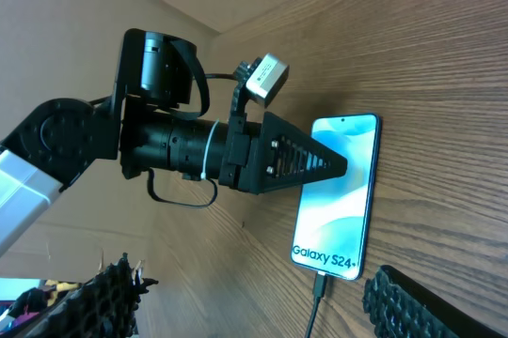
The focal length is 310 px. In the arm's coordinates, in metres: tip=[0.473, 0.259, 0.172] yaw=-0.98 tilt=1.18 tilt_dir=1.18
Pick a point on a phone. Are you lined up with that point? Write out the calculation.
Phone: at (334, 209)
Going straight down, the gripper lands at: (490, 297)
Offset right in the image ≈ -0.112 m
Offset up in the image ≈ 0.085 m
Image right, in the arm's axes = (cos(yaw), sin(yaw)) = (cos(-0.98), sin(-0.98)) = (0.557, -0.830)
Image up, in the arm's axes = (-sin(yaw), cos(yaw)) = (0.830, 0.557)
Move = offset right * image right + offset up * image up = -0.112 * (0.557, -0.830) + 0.085 * (0.830, 0.557) = (0.008, 0.140) m
Target = tip + move = (0.473, 0.259) + (0.008, 0.140) = (0.481, 0.399) m
Distance to move = sqrt(0.008^2 + 0.140^2) = 0.140 m
Lined up (within 0.02 m)? 0.140 >= 0.02, so no
